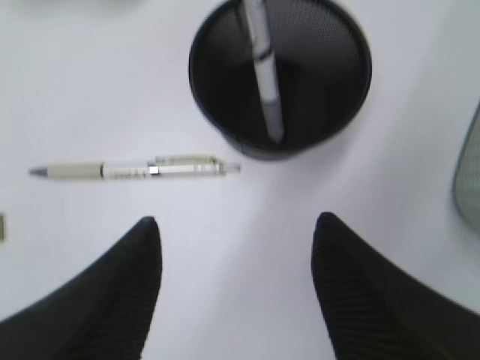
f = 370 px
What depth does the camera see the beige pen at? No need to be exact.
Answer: about 258 millimeters
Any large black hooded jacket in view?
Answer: no
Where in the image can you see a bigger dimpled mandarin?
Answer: not in this picture
